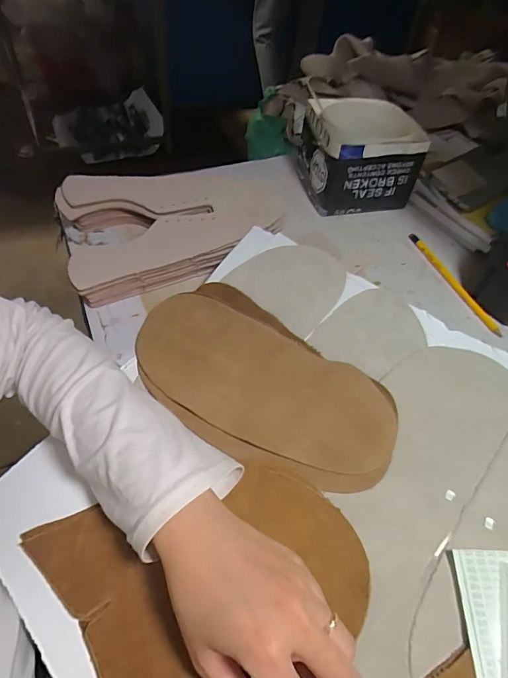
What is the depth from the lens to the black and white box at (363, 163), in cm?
55.9
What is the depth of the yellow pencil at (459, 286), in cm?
48.1
